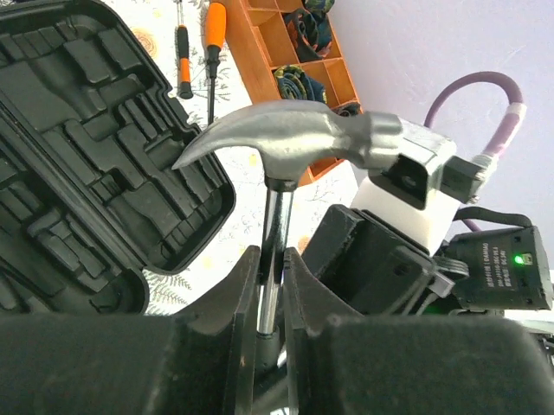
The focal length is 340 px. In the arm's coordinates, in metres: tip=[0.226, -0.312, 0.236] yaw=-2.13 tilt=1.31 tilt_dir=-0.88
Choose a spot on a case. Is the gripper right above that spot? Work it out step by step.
Case: pixel (97, 209)
Where the gripper would land: (86, 278)
Gap right in the image ≈ -0.004 m
Gap up in the image ≈ 0.056 m
Image right, in the arm's axes = (cos(yaw), sin(yaw)) = (cos(-2.13), sin(-2.13)) = (-0.531, -0.848)
Image up, in the arm's axes = (-sin(yaw), cos(yaw)) = (0.848, -0.531)
Move = gap right × image right + gap up × image up = -0.004 × (-0.531, -0.848) + 0.056 × (0.848, -0.531) = (0.050, -0.026) m
New position = tip + move = (0.226, -0.312) + (0.050, -0.026) = (0.276, -0.338) m
Distance to move = √(0.050² + (-0.026)²) = 0.056 m
Lined up (within 0.02 m)? 0.056 ≥ 0.02, so no
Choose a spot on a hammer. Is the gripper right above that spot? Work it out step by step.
Hammer: pixel (293, 134)
Where the gripper would land: (86, 278)
Gap right in the image ≈ -0.035 m (as if seen from straight overhead; perspective puts the point's pixel right of the landing spot)
Gap up in the image ≈ 0.029 m
Image right, in the arm's axes = (cos(yaw), sin(yaw)) = (cos(-2.13), sin(-2.13)) = (-0.531, -0.848)
Image up, in the arm's axes = (-sin(yaw), cos(yaw)) = (0.848, -0.531)
Move = gap right × image right + gap up × image up = -0.035 × (-0.531, -0.848) + 0.029 × (0.848, -0.531) = (0.043, 0.014) m
New position = tip + move = (0.226, -0.312) + (0.043, 0.014) = (0.269, -0.298) m
Distance to move = √(0.043² + 0.014²) = 0.045 m
Lined up (within 0.02 m)? 0.045 ≥ 0.02, so no
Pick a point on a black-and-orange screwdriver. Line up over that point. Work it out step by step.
Black-and-orange screwdriver: pixel (216, 17)
Where the gripper would land: (86, 278)
Gap right in the image ≈ 0.106 m
Gap up in the image ≈ 0.346 m
Image right, in the arm's axes = (cos(yaw), sin(yaw)) = (cos(-2.13), sin(-2.13)) = (-0.531, -0.848)
Image up, in the arm's axes = (-sin(yaw), cos(yaw)) = (0.848, -0.531)
Move = gap right × image right + gap up × image up = 0.106 × (-0.531, -0.848) + 0.346 × (0.848, -0.531) = (0.237, -0.274) m
New position = tip + move = (0.226, -0.312) + (0.237, -0.274) = (0.463, -0.586) m
Distance to move = √(0.237² + (-0.274)²) = 0.362 m
Lined up before the move (within 0.02 m)? 0.362 ≥ 0.02, so no
